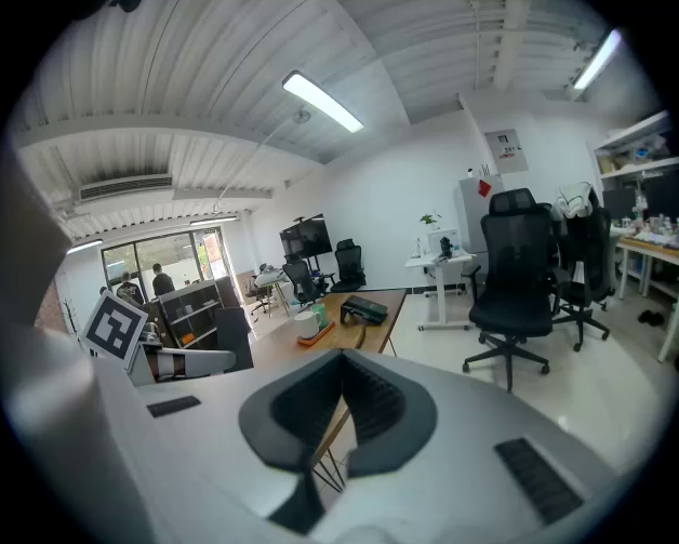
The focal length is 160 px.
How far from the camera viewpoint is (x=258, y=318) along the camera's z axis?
2.791 meters

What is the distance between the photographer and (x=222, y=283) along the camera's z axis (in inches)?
67.97

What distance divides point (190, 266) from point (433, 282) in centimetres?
499.1

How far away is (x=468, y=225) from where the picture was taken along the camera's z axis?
4.430ft

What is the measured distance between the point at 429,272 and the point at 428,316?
701 mm

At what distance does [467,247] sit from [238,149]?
10.151ft

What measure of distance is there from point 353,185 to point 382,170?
0.506 meters

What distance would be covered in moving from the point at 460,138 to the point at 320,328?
2.631m

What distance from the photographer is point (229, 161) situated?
73.34 inches

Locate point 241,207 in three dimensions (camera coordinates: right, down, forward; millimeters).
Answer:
(-2473, -1638, 3608)

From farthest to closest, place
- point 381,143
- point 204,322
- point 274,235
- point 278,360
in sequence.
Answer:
point 274,235 → point 381,143 → point 204,322 → point 278,360

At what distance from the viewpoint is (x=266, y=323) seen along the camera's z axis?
8.182ft

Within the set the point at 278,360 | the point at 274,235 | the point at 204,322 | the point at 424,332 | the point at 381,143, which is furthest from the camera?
the point at 274,235

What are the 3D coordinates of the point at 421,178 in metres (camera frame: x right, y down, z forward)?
(1.080, -1.236, 1.855)

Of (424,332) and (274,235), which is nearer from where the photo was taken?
(424,332)

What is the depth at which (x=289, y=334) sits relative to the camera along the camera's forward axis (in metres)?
0.711

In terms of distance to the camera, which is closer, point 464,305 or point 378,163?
point 464,305

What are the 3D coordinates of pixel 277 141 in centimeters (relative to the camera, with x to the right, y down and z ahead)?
(-83.5, -175.0, 175.9)

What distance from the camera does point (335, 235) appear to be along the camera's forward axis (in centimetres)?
275.4

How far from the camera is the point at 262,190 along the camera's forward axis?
3172 mm

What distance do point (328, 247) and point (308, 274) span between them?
1.827 feet

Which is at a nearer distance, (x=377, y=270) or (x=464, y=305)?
(x=464, y=305)

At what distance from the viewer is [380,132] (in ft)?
6.325
